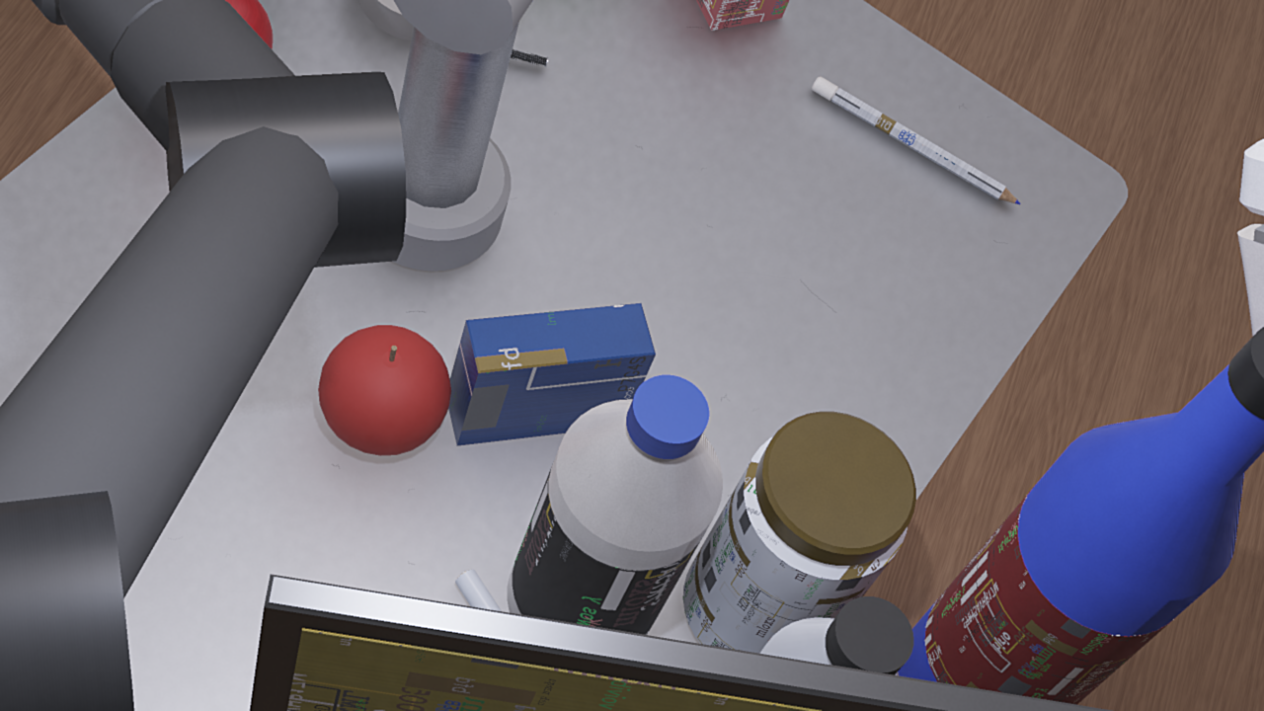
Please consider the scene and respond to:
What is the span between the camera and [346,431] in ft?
2.86

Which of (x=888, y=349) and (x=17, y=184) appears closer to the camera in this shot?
(x=17, y=184)

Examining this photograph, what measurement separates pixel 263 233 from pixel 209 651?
319mm

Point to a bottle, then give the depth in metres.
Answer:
(620, 511), 0.760 metres

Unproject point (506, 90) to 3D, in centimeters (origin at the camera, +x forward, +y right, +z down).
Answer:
(103.2, -6.7, -14.1)

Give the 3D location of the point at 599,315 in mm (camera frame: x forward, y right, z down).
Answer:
(886, -15, -18)

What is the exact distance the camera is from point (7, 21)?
986mm

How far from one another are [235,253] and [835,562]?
322mm

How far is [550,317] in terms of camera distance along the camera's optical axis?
88.0cm

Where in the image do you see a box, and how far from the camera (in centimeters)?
(545, 370), 87.1 centimeters

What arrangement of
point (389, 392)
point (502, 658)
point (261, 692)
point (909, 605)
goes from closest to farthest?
1. point (502, 658)
2. point (261, 692)
3. point (389, 392)
4. point (909, 605)

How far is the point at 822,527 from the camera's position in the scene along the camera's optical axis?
781 millimetres

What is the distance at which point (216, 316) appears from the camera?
1.737 ft

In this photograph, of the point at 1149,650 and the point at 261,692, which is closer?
the point at 261,692

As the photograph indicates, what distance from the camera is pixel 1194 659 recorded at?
0.94 metres

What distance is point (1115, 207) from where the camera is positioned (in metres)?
1.08

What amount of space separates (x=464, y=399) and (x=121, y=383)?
41.1cm

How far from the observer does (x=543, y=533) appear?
80.6 centimetres

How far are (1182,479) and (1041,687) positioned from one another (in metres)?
0.15
